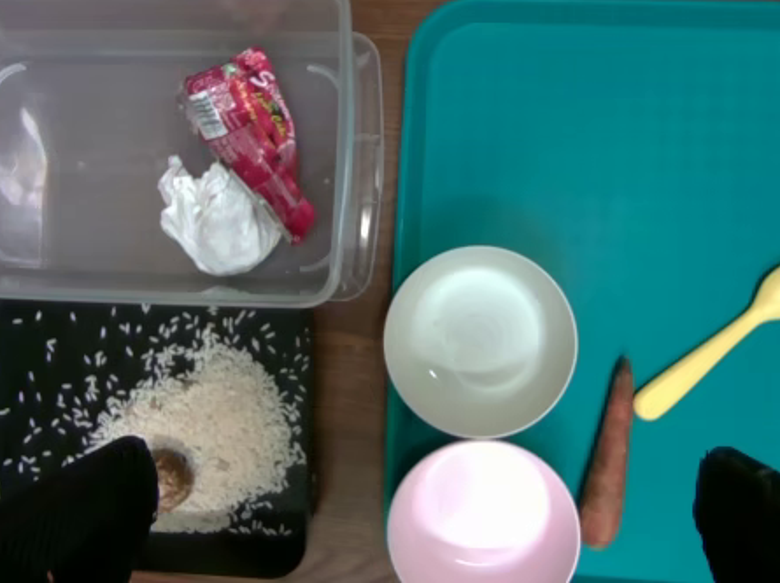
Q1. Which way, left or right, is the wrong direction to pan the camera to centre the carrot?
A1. Left.

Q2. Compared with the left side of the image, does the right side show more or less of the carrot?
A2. More.

